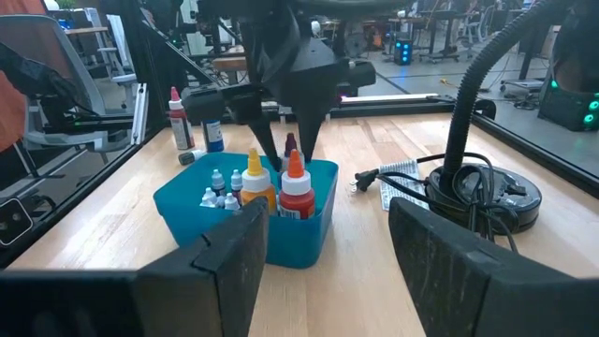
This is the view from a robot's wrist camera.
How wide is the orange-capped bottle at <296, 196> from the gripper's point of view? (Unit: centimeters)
2.5 centimeters, roughly.

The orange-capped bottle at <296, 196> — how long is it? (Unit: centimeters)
Estimated 6.0 centimeters.

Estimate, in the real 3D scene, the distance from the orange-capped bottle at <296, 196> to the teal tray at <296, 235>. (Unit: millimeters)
Looks like 37 millimeters.

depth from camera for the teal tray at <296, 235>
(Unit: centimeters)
Its depth is about 27.7 centimeters.

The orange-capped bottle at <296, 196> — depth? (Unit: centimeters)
27.1 centimeters.

